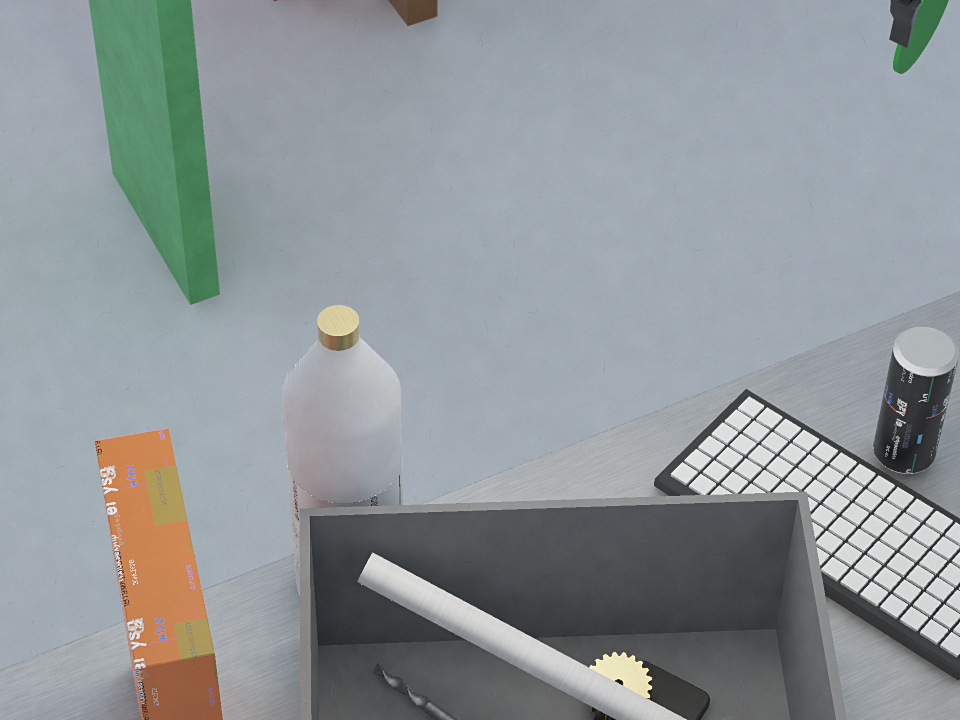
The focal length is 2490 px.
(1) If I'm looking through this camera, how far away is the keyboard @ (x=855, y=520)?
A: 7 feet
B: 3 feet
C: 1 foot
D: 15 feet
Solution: A
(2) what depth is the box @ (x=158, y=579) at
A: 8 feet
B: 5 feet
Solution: B
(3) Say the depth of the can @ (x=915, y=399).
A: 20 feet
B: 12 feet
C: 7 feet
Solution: C
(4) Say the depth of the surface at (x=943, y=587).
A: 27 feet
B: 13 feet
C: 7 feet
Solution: C
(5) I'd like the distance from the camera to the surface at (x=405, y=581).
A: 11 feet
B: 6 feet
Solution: B
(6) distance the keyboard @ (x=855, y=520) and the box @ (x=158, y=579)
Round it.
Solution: 2 feet
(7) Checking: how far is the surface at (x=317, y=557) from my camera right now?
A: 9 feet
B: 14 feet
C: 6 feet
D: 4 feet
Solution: C
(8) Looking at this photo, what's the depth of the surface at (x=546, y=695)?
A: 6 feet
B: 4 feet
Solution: A
